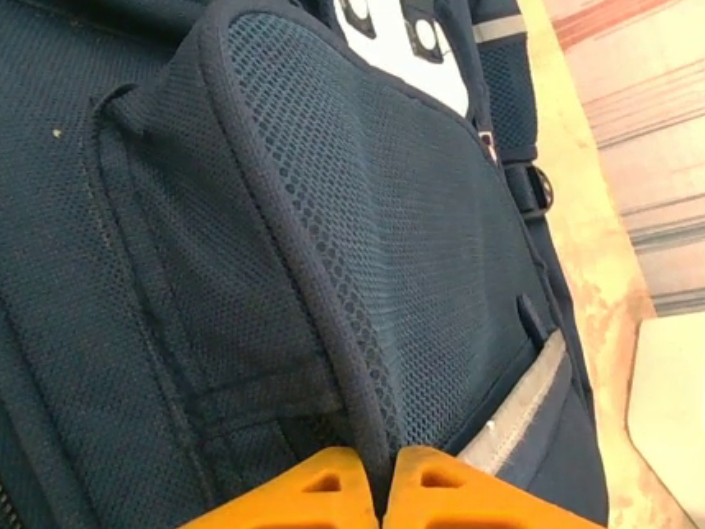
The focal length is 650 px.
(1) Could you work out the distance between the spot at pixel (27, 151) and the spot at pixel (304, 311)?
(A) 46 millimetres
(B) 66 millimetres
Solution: B
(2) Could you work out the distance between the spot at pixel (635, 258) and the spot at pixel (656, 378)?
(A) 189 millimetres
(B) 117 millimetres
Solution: B
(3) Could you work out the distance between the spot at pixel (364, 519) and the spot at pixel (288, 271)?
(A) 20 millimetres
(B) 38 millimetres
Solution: B
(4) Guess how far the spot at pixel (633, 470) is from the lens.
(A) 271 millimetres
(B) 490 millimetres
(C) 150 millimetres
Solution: B
